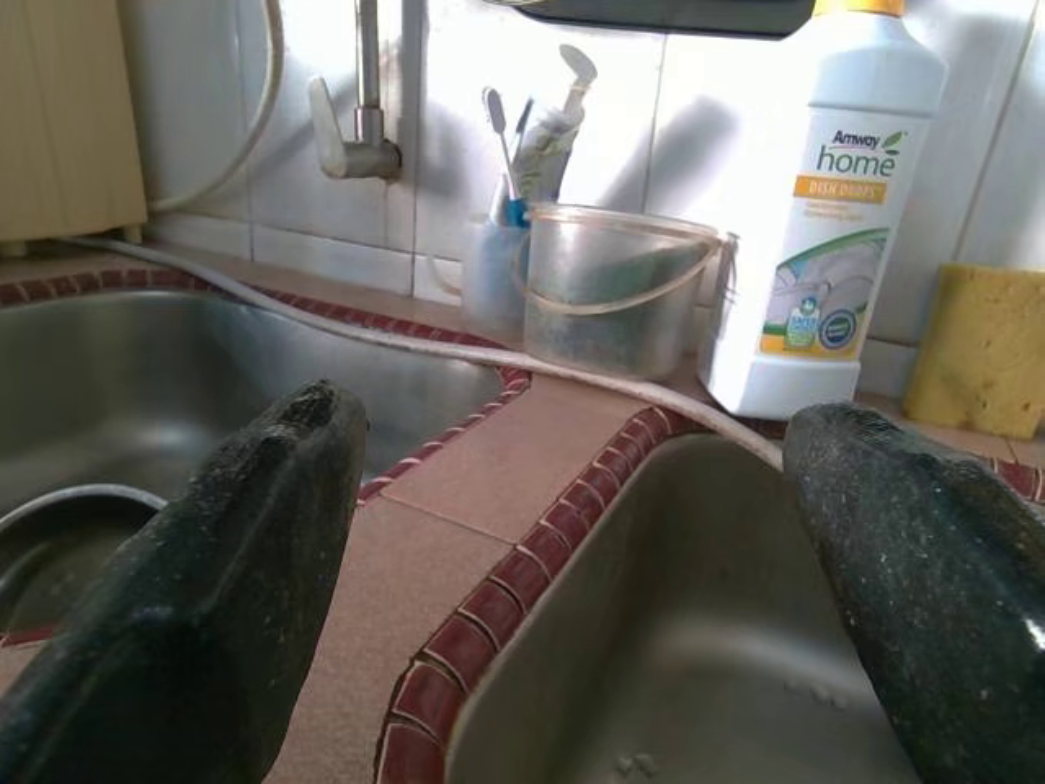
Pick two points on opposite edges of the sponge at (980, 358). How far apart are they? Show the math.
Actual size ≈ 9.0 cm
Edge pixels: (970, 429), (993, 269)
Size in the image = √((993 − 970)² + (429 − 269)²) = 162 px
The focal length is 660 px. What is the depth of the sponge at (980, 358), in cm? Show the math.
Depth = focal length × actual size / size in the image = 660 × 9.0 / 162 = 36.7 cm
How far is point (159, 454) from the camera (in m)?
0.575
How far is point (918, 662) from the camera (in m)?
0.069
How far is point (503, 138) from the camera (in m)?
0.396
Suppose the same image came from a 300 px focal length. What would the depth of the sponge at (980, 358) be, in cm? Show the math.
Depth = focal length × actual size / size in the image = 300 × 9.0 / 162 = 16.7 cm
